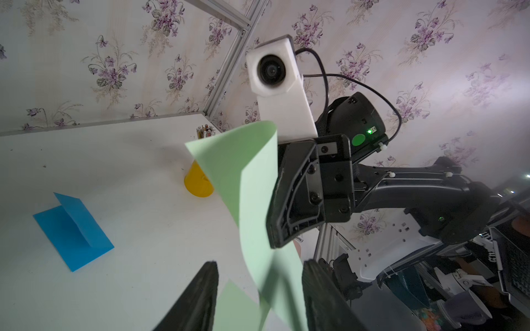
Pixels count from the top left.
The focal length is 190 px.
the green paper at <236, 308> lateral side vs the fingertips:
left
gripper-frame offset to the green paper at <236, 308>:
55 mm left; 351 mm down; 159 mm forward
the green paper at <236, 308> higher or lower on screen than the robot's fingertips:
lower
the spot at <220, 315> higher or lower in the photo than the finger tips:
lower
